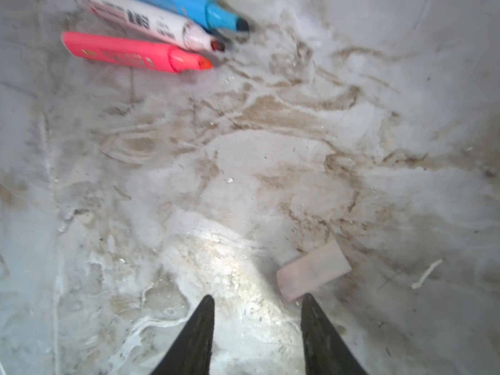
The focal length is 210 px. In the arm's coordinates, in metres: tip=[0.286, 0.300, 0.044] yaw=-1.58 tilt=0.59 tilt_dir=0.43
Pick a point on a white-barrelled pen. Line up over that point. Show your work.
White-barrelled pen: pixel (157, 24)
Where the gripper would land: (272, 284)
Error right in the image ≈ -0.067 m
Error up in the image ≈ 0.144 m
Image right, in the arm's axes = (cos(yaw), sin(yaw)) = (cos(-1.58), sin(-1.58)) = (-0.009, -1.000)
Image up, in the arm's axes = (-sin(yaw), cos(yaw)) = (1.000, -0.009)
Move = error right × image right + error up × image up = -0.067 × (-0.009, -1.000) + 0.144 × (1.000, -0.009) = (0.145, 0.066) m
Target = tip + move = (0.286, 0.300) + (0.145, 0.066) = (0.431, 0.366) m
Distance to move = √(0.145² + 0.066²) = 0.159 m
Lined up already (within 0.02 m)? 0.159 ≥ 0.02, so no
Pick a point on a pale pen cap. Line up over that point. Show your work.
Pale pen cap: pixel (313, 271)
Where the gripper would land: (272, 284)
Error right in the image ≈ 0.023 m
Error up in the image ≈ 0.009 m
Image right, in the arm's axes = (cos(yaw), sin(yaw)) = (cos(-1.58), sin(-1.58)) = (-0.009, -1.000)
Image up, in the arm's axes = (-sin(yaw), cos(yaw)) = (1.000, -0.009)
Move = error right × image right + error up × image up = 0.023 × (-0.009, -1.000) + 0.009 × (1.000, -0.009) = (0.009, -0.023) m
Target = tip + move = (0.286, 0.300) + (0.009, -0.023) = (0.295, 0.277) m
Distance to move = √(0.009² + (-0.023)²) = 0.025 m
Lined up already (within 0.02 m)? 0.025 ≥ 0.02, so no
